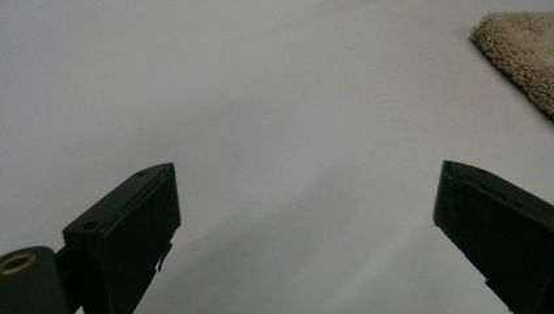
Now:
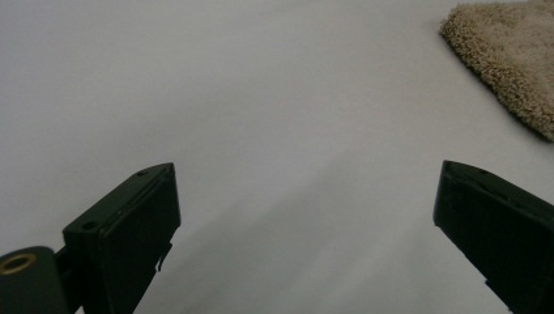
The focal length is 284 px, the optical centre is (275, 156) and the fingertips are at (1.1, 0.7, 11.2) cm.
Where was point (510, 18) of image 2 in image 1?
[538, 27]
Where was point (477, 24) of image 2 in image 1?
[507, 30]
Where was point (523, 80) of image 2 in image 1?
[552, 80]
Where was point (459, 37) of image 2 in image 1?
[490, 42]
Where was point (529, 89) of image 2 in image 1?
out of view
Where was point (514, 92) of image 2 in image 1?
[545, 91]
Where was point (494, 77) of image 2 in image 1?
[525, 78]
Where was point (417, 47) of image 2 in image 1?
[450, 51]
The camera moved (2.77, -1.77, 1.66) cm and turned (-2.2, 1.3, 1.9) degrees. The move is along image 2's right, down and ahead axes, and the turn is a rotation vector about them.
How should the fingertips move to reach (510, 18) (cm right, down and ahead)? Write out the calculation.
Match in image 1: (538, 27)
Lens distortion: small
With the camera's turn undone = (538, 27) rotated by (2.2, -1.3, -1.9) degrees = (526, 8)
Parallax in x = 526 − 510 = 16 px
Pixels from centre = 526 − 275 = 251 px
Depth = (focal length × move right − pixels from centre × move ahead) ÷ parallax = (284 × 2.77 − 251 × 1.66) ÷ 16 = (786.68 − 416.66) ÷ 16 = 370.02 ÷ 16 = 23.1 cm
Right of the camera ≈ 19.3 cm
Down from the camera ≈ -11.3 cm
Offset = (right, down, depth) − fingertips = (19.3, -11.3, 23.1) − (1.1, 0.7, 11.2) = (18.2, -12.0, 11.9) cm
If I closed now, would that point be between the fingertips? no
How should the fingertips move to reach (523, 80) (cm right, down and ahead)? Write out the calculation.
Match in image 1: (552, 80)
Lens distortion: small
With the camera's turn undone = (552, 80) rotated by (2.2, -1.3, -1.9) degrees = (540, 61)
Parallax in y = 61 − 80 = -19 px
Pixels from centre = 61 − 156 = -95 px
Depth = (focal length × move down − pixels from centre × move ahead) ÷ parallax = (284 × (-1.77) − (-95) × 1.66) ÷ (-19) = (-502.68 − (-157.7)) ÷ (-19) = -344.98 ÷ (-19) = 18.2 cm
Right of the camera = (x − centre x) × depth ÷ focal length = (523 − 275) × 18.2 ÷ 284 = 15.9 cm
Down from the camera = (y − centre y) × depth ÷ focal length = (80 − 156) × 18.2 ÷ 284 = -4.9 cm
Offset = (right, down, depth) − fingertips = (15.9, -4.9, 18.2) − (1.1, 0.7, 11.2) = (14.8, -5.6, 7.0) cm
If I closed now, would that point be between the fingertips? no
